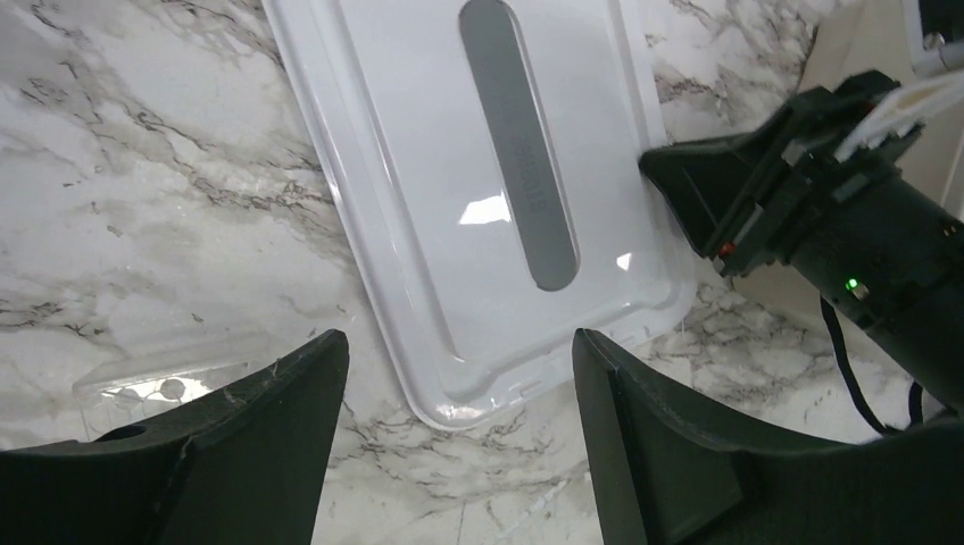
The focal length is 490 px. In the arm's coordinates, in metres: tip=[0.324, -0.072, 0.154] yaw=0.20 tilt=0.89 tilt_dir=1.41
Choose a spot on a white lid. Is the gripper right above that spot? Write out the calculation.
White lid: pixel (447, 150)
Where the gripper would land: (373, 298)
Offset right in the picture ~ 0.040 m
Offset up in the picture ~ 0.084 m
Picture right, in the arm's axes = (cos(yaw), sin(yaw)) = (cos(0.20), sin(0.20)) = (0.980, 0.199)
Picture up, in the arm's axes = (-sin(yaw), cos(yaw)) = (-0.199, 0.980)
Move = offset right * picture right + offset up * picture up = 0.040 * (0.980, 0.199) + 0.084 * (-0.199, 0.980) = (0.022, 0.090) m
Goal = tip + move = (0.324, -0.072) + (0.022, 0.090) = (0.346, 0.018) m
Distance to move = sqrt(0.022**2 + 0.090**2) = 0.093 m
Lined up (within 0.02 m)? 0.093 >= 0.02, so no
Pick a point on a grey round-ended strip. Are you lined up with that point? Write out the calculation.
Grey round-ended strip: pixel (487, 25)
Where the gripper would land: (373, 298)
Offset right in the picture ~ 0.066 m
Offset up in the picture ~ 0.157 m
Picture right, in the arm's axes = (cos(yaw), sin(yaw)) = (cos(0.20), sin(0.20)) = (0.980, 0.199)
Picture up, in the arm's axes = (-sin(yaw), cos(yaw)) = (-0.199, 0.980)
Move = offset right * picture right + offset up * picture up = 0.066 * (0.980, 0.199) + 0.157 * (-0.199, 0.980) = (0.033, 0.167) m
Goal = tip + move = (0.324, -0.072) + (0.033, 0.167) = (0.357, 0.095) m
Distance to move = sqrt(0.033**2 + 0.167**2) = 0.170 m
Lined up (within 0.02 m)? 0.170 >= 0.02, so no
